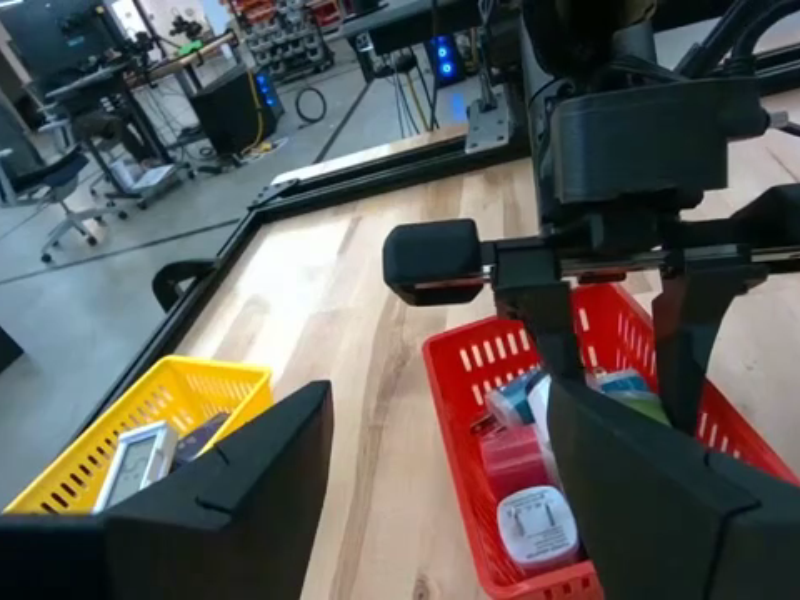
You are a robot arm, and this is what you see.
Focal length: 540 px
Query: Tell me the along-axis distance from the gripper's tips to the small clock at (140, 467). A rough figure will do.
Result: Estimated 15 centimeters.
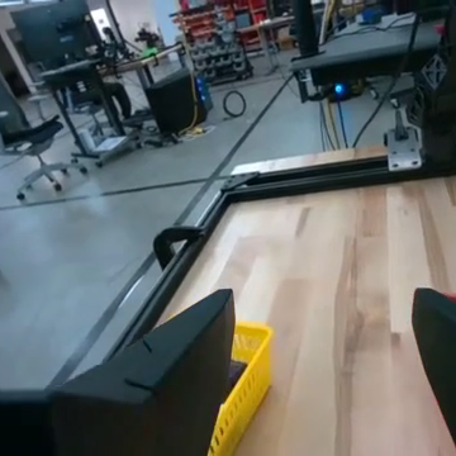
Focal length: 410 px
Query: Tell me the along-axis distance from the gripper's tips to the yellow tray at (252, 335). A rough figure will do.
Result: Estimated 21 centimeters.
